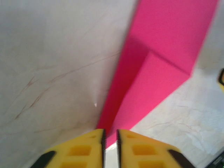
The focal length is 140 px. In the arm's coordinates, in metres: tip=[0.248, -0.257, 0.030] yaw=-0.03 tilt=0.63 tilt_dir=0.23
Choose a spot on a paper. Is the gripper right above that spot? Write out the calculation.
Paper: at (164, 52)
Where the gripper would land: (100, 126)
Gap right in the image ≈ 0.066 m
Gap up in the image ≈ 0.051 m
Image right, in the arm's axes = (cos(yaw), sin(yaw)) = (cos(-0.03), sin(-0.03)) = (1.000, -0.030)
Image up, in the arm's axes = (-sin(yaw), cos(yaw)) = (0.030, 1.000)
Move = gap right × image right + gap up × image up = 0.066 × (1.000, -0.030) + 0.051 × (0.030, 1.000) = (0.068, 0.049) m
New position = tip + move = (0.248, -0.257) + (0.068, 0.049) = (0.316, -0.208) m
Distance to move = √(0.068² + 0.049²) = 0.084 m
Lined up (within 0.02 m)? 0.084 ≥ 0.02, so no
